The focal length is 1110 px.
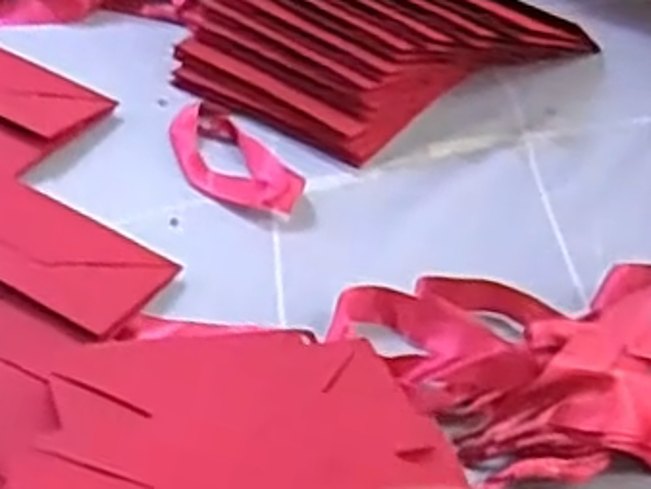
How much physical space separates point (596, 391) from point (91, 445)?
8.90 inches

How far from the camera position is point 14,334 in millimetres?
493

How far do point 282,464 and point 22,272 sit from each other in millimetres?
203

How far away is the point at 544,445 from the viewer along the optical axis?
1.583 ft

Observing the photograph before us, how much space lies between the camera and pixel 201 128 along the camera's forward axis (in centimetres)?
66.2

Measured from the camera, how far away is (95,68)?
2.346ft

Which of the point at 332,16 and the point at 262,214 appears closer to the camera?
the point at 262,214

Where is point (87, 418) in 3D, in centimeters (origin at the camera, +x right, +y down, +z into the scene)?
(-9.1, 6.6, 41.7)

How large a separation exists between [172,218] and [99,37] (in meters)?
0.21

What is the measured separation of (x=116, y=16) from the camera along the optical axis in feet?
2.54

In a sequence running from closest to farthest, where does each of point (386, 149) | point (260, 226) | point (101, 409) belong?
point (101, 409), point (260, 226), point (386, 149)

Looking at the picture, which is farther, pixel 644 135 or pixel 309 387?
pixel 644 135

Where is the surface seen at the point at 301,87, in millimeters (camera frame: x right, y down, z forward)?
(-15, -96, 682)

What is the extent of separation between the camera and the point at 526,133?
717 millimetres

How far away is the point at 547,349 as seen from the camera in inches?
19.99

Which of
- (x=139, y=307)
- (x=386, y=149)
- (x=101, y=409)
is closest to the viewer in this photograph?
(x=101, y=409)

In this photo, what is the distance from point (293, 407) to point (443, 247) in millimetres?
205

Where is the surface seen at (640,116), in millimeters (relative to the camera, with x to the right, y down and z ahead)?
(206, -84, 755)

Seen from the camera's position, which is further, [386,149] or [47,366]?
[386,149]

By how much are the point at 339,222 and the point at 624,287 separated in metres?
0.15

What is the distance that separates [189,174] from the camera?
632mm

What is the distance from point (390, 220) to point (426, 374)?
0.435 feet

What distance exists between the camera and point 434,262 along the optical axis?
0.61m
